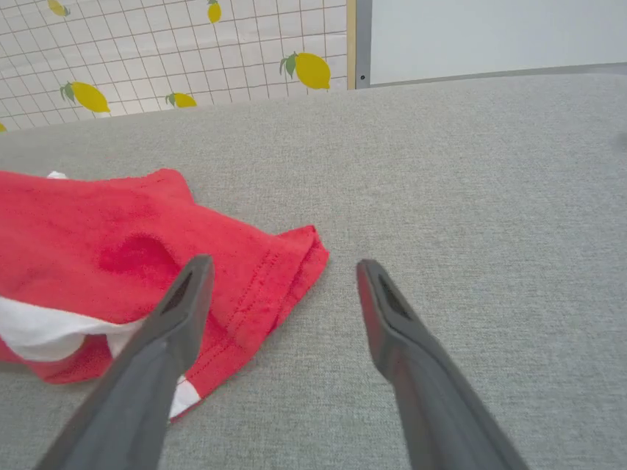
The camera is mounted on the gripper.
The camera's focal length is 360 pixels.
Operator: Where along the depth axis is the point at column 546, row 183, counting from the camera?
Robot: The depth is 26 cm.
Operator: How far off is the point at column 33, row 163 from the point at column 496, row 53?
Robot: Approximately 111 cm.
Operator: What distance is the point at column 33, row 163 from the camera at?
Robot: Around 34 cm.
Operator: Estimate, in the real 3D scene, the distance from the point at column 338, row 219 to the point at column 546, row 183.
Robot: About 14 cm apart.
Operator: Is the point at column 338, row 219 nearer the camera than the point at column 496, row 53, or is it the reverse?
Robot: That would be the point at column 338, row 219.
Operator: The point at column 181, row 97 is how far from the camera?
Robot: Somewhere near 90 cm.
